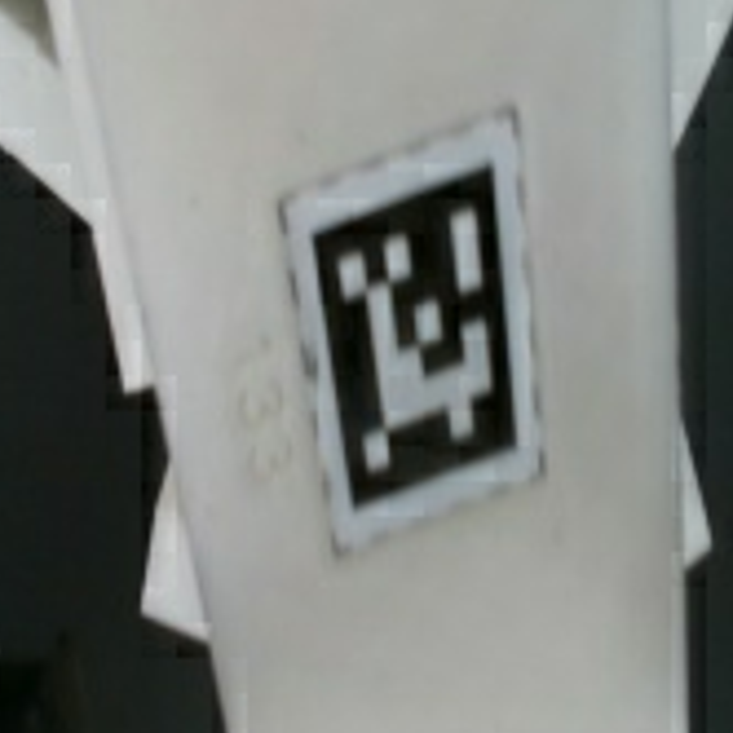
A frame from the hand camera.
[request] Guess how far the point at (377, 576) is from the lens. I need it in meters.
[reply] Approximately 0.084 meters.
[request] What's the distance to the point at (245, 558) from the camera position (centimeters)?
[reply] Roughly 8.2 centimeters.
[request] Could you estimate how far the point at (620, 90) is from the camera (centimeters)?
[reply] Approximately 7.0 centimeters.
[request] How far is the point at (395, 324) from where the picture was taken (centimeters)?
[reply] The point at (395, 324) sits about 7.6 centimeters away.
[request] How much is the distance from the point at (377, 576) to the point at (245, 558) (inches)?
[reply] My estimate is 0.6 inches.
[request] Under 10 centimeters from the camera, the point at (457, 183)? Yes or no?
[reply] yes
